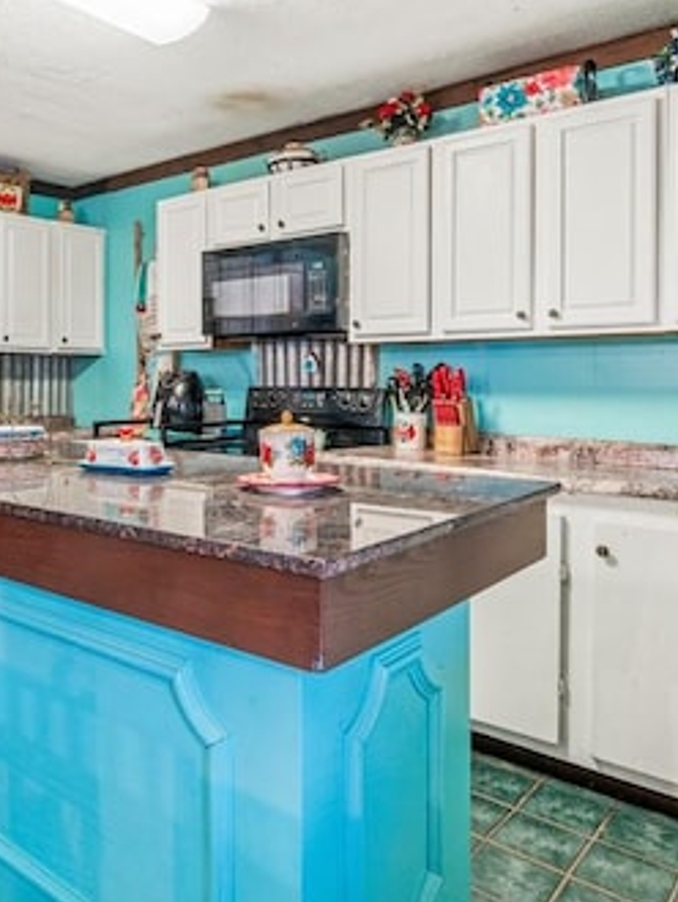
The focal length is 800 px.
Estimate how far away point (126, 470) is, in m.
1.788
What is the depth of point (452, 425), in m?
3.236
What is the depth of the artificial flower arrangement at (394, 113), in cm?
334.6
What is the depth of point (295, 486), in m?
1.499
